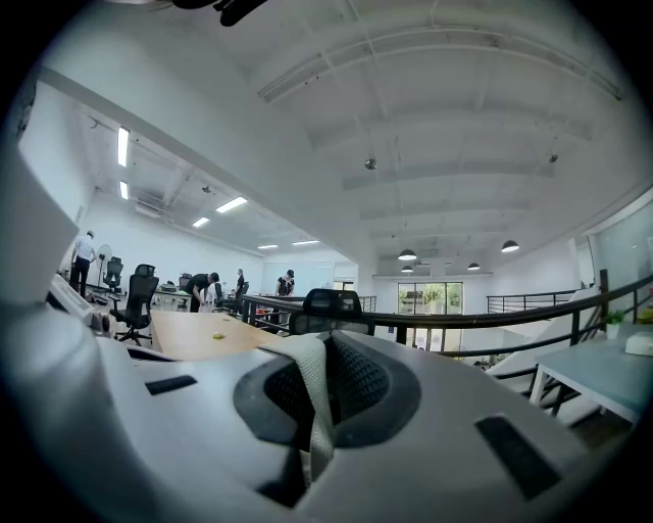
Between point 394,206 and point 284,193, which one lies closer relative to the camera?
point 284,193

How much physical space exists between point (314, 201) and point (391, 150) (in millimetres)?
1748

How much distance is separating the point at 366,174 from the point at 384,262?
155.11 inches

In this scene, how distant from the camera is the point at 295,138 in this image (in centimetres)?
211.2

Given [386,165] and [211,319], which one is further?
[386,165]

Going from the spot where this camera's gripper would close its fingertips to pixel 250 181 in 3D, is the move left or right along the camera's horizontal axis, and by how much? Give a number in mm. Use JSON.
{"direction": "left", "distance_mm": 889}

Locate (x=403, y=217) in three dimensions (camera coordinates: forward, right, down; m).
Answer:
(4.201, 2.188, -1.188)

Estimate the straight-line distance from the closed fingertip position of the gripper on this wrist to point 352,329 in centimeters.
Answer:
87.2

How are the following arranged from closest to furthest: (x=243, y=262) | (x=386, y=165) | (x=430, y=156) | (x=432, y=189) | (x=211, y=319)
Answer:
(x=211, y=319)
(x=430, y=156)
(x=386, y=165)
(x=432, y=189)
(x=243, y=262)

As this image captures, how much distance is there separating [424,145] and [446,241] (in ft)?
13.028

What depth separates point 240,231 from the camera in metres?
5.960

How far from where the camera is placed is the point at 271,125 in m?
1.683

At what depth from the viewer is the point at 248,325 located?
1290 mm

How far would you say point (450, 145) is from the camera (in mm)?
1958

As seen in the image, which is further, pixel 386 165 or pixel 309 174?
pixel 386 165

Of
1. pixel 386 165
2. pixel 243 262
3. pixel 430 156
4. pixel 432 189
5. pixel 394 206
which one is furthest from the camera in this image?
pixel 243 262

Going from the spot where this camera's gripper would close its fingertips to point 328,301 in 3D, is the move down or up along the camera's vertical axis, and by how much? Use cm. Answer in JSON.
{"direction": "down", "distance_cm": 23.0}

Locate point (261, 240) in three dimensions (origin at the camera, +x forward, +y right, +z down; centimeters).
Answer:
(644.7, -296.0, -74.6)

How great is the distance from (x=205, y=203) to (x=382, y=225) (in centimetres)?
604.7

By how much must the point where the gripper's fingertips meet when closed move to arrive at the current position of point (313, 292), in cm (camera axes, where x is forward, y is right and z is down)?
(86.8, -9.1, 17.3)

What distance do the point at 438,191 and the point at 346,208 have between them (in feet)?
7.827

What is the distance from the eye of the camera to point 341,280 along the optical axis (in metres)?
5.798

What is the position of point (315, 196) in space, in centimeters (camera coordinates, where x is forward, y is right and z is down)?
(273.4, -24.4, -112.5)

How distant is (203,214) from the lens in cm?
459.3

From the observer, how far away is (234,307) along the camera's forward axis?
4315 mm

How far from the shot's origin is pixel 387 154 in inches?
100.06

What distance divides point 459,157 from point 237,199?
15.417 ft
